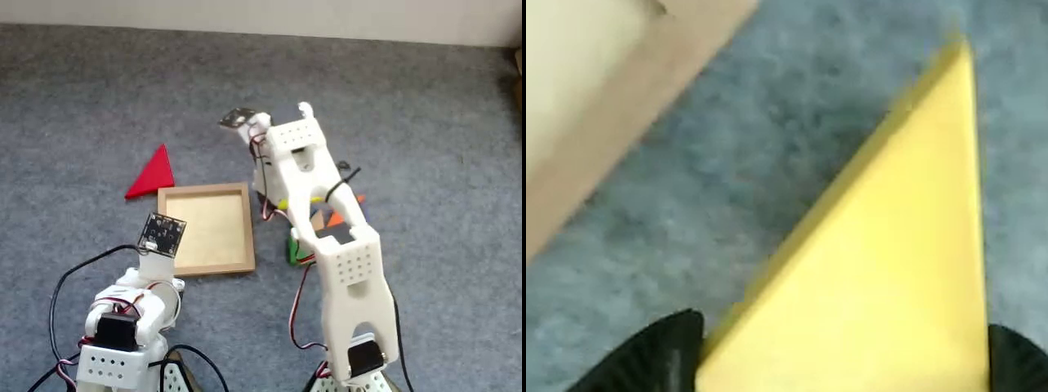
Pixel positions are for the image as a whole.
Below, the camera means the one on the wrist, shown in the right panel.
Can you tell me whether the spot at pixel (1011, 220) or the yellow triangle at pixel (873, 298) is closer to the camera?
Pretty sure it's the yellow triangle at pixel (873, 298).

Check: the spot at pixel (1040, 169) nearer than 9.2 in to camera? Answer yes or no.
Yes.

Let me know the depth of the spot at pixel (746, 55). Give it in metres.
About 0.112 m.

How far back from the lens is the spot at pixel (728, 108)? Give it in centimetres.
11.8 cm.

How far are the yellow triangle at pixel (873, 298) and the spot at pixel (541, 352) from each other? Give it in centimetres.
Close to 8.6 cm.

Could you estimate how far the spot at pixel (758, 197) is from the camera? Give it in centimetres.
Around 12.6 cm.

